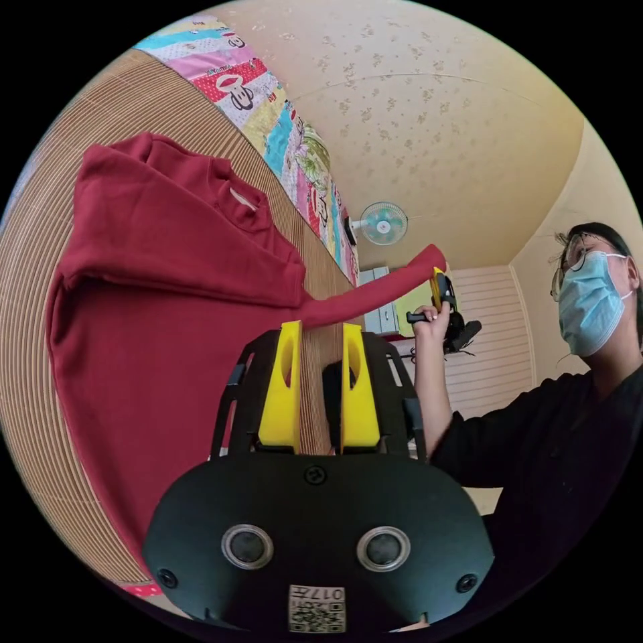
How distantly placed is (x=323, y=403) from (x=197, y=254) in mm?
495

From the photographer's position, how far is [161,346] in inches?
5.66

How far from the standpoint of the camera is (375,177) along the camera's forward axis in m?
1.03

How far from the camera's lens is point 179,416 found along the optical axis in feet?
0.50

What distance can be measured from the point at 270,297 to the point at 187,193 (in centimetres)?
21.2

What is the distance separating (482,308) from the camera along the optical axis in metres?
1.99

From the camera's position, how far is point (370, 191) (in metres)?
1.16

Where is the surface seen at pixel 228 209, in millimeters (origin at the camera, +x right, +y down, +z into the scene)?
(-155, -191, 244)

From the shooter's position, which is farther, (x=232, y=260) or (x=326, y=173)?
(x=326, y=173)

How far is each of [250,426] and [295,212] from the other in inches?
24.82

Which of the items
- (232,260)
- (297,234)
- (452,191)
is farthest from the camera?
(452,191)

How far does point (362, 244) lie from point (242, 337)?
71.23 inches

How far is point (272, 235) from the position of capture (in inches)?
14.33

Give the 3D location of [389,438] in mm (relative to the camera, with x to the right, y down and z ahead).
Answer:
(24, 41, 61)

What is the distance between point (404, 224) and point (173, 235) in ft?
4.51

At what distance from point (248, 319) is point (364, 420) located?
251 mm

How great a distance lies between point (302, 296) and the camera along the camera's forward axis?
43.0cm

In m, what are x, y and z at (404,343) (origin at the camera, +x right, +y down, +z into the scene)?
(1.017, 0.184, 2.247)

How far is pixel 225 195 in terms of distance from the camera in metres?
0.23

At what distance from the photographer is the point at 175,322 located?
163 mm

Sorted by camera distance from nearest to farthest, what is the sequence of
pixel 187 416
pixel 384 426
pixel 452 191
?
pixel 384 426
pixel 187 416
pixel 452 191

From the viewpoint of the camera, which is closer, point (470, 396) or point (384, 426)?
point (384, 426)

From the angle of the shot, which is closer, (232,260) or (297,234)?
(232,260)
